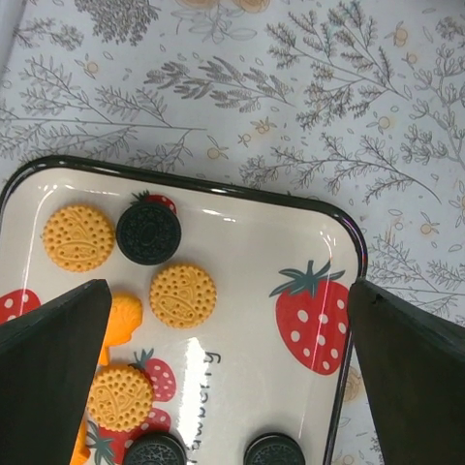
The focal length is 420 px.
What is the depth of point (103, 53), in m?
0.30
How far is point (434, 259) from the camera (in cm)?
33.3
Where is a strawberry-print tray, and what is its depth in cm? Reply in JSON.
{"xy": [249, 370], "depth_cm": 31.9}
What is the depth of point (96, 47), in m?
0.30
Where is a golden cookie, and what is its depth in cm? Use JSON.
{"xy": [183, 288], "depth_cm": 30.2}
